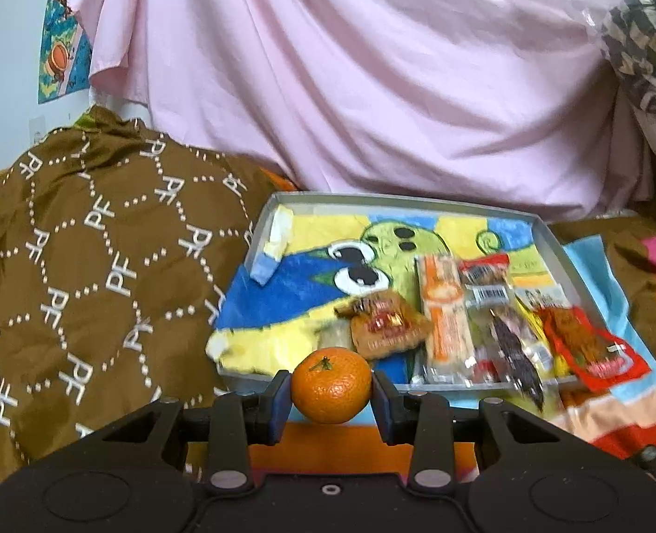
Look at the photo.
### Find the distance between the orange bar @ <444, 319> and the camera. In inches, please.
10.0 inches

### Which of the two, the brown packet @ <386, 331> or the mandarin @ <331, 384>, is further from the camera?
the brown packet

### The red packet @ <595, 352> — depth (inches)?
9.3 inches

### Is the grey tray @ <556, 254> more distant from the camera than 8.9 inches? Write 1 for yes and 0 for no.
1

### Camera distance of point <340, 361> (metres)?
0.141 metres

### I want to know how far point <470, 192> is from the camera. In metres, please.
0.443 metres

